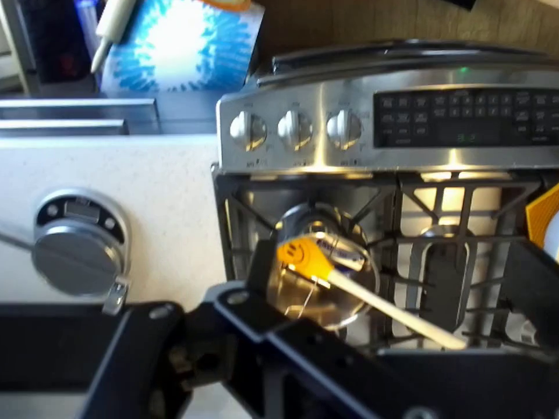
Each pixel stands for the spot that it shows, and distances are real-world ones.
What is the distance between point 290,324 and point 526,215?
2.190 feet

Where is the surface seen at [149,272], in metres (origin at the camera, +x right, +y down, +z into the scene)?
(-0.232, 0.114, 0.787)

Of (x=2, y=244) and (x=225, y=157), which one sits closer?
(x=225, y=157)

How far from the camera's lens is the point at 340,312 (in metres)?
0.685

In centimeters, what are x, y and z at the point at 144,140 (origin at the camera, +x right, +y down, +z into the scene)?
(-20.9, -10.8, 68.2)

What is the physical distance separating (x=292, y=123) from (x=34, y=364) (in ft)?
2.362

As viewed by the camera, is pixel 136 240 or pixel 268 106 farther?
pixel 136 240

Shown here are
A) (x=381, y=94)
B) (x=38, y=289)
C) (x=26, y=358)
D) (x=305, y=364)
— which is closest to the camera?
(x=305, y=364)

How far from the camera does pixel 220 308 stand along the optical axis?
0.113m

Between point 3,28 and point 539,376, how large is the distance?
1.538 metres

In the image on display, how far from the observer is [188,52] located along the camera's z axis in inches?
45.55

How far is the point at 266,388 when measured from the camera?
0.324 ft

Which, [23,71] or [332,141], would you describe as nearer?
[332,141]

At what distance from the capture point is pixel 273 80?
2.301 feet

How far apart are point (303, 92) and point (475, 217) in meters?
0.347

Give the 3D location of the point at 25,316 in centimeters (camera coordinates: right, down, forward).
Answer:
(-47.0, 20.0, 82.9)

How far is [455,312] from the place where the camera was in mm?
765

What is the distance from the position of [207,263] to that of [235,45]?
2.087 ft

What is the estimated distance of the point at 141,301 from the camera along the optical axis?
2.690 feet

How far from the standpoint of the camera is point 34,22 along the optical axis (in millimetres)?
1170

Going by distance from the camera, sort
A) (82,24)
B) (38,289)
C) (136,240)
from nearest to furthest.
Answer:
(136,240)
(38,289)
(82,24)

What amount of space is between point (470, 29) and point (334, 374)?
148.1 centimetres

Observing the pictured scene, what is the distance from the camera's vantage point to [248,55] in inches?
44.68
